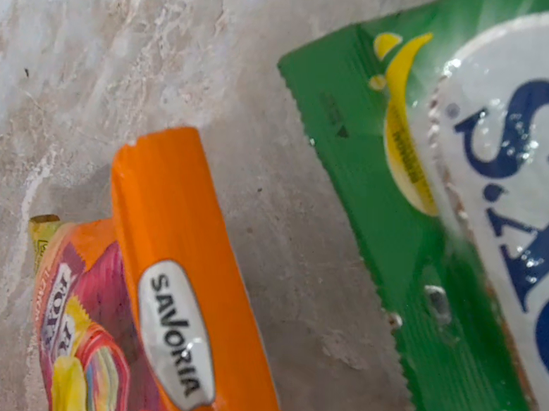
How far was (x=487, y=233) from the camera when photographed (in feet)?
0.326

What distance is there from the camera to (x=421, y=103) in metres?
0.107

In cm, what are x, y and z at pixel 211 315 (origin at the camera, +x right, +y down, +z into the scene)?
(-1.1, 1.7, 7.7)

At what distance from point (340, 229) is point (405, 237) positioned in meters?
0.029

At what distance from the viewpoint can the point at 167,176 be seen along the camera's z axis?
0.083 meters

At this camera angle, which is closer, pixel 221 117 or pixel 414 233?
pixel 414 233

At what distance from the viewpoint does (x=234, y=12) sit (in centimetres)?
15.0

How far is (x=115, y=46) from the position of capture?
0.172m

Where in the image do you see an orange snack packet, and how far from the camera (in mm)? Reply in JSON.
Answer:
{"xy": [188, 279], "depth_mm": 77}

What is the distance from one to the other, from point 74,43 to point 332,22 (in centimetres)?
10.3

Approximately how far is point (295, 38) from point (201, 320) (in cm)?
9.2

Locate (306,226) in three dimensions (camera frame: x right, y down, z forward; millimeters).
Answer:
(9, 7, 141)

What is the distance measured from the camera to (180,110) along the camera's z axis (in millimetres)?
160

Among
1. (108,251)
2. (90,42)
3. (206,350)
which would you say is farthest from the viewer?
(90,42)

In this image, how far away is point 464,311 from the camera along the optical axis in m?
0.109

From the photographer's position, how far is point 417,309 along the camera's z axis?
10.7cm

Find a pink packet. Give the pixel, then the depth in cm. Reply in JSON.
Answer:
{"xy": [100, 388], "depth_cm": 11.0}

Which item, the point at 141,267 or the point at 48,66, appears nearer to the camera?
the point at 141,267
